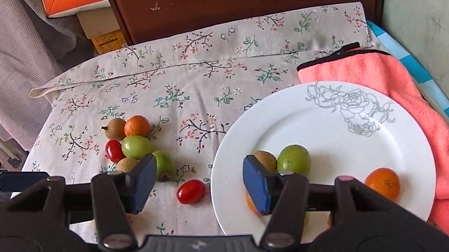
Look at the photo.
To push the green fruit seen at (295, 158) toward the small red tomato seen at (192, 189), which side of the green fruit seen at (295, 158) does my hand go on, right or left, from the camera's view?

right

Approaching the small red tomato seen at (192, 189) to sweep it over to the green fruit seen at (295, 158): come at it from the left or right, in camera terms?

left

Dragging the white plate seen at (352, 130) to the right in the image: toward the centre or away from the centre?

away from the centre

A crop window starts centred on the image; to move it farther from the white plate seen at (352, 130), should it slide right or left?

left

